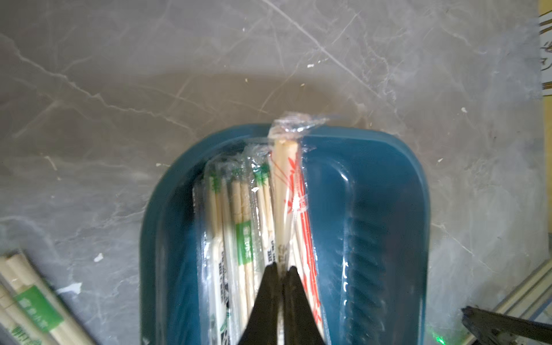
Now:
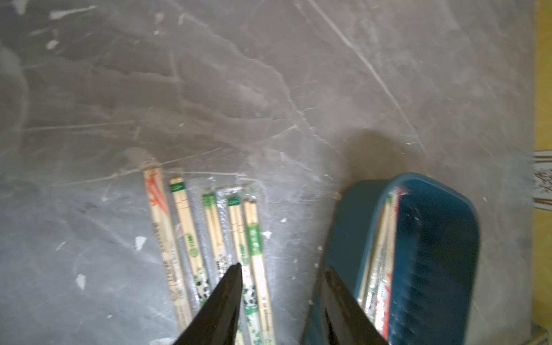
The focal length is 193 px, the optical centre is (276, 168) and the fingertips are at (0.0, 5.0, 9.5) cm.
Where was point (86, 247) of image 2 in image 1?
out of view
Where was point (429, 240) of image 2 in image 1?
[369, 205]
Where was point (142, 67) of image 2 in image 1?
out of view
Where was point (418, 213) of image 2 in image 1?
[346, 169]
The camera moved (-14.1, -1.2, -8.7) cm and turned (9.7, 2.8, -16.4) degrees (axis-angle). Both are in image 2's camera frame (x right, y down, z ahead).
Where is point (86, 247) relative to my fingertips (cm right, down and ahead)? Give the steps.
Match in image 1: out of view, so can't triangulate
Estimated depth ≈ 14.2 cm
Right of the camera ≈ -14.1 cm
Down from the camera ≈ 5.5 cm
Offset = (right, down, depth) − fingertips = (-14.1, 5.5, 14.2) − (0.0, 5.0, 9.5) = (-14.1, 0.5, 4.7) cm
Would the fingertips close on that exact spot? no
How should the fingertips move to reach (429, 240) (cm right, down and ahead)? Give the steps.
Match in image 1: (369, 205)
Lens distortion: small
Corrected for the turn = (369, 205) rotated by (-9.7, -2.8, 16.4) degrees = (343, 264)
Parallax in x = 343 − 429 = -86 px
Pixels from centre = 343 − 276 = 67 px
Depth = (focal length × move right − pixels from centre × move ahead) ÷ parallax = (193 × (-14.1) − 67 × (-8.7)) ÷ (-86) = (-2721.3 − (-582.9)) ÷ (-86) = -2138.4 ÷ (-86) = 24.9 cm
Right of the camera ≈ 19.8 cm
Down from the camera ≈ 8.8 cm
Offset = (right, down, depth) − fingertips = (19.8, 8.8, 24.9) − (0.0, 5.0, 9.5) = (19.8, 3.8, 15.4) cm
Would the fingertips close on that exact spot? no
